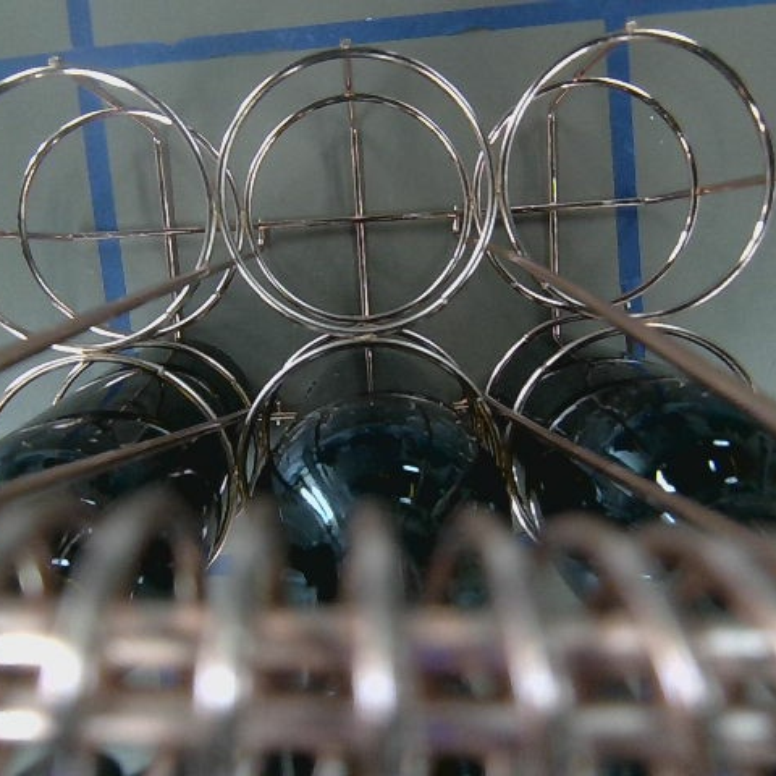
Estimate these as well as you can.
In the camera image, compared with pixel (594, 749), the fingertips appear higher.
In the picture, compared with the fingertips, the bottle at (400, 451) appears higher.
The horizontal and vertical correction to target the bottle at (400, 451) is 0.00 meters left and 0.04 meters up.
